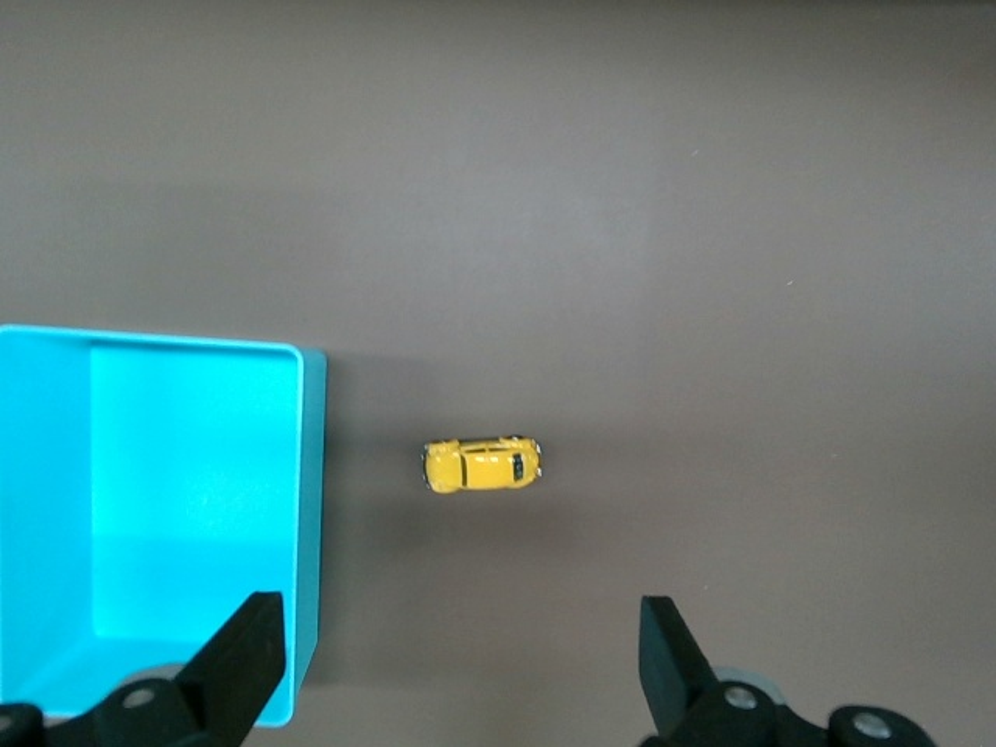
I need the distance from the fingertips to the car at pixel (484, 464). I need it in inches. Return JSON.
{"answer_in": 14.7}
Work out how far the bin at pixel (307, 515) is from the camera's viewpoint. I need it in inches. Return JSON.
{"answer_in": 20.3}
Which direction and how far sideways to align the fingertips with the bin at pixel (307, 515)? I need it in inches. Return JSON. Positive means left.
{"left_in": 6.2}
